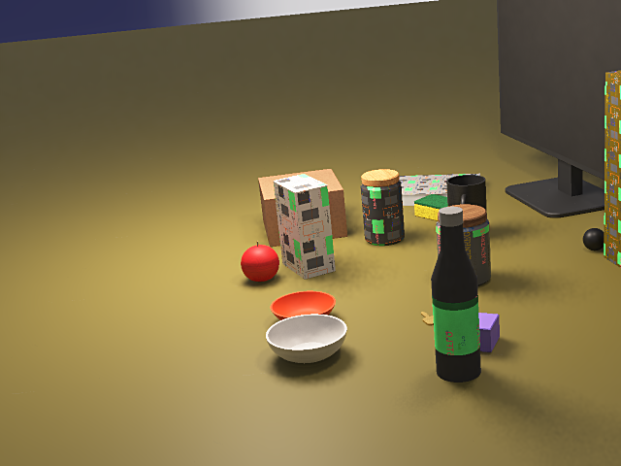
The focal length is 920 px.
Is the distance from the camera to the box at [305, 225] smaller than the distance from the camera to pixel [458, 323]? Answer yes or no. no
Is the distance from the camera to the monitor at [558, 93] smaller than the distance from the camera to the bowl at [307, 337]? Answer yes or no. no
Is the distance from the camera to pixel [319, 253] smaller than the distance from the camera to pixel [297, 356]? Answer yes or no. no
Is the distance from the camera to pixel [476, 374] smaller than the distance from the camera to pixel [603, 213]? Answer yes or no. yes
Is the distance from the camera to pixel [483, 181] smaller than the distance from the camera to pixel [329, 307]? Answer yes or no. no
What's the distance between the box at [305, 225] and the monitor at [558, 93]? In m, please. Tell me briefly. roughly 0.62 meters
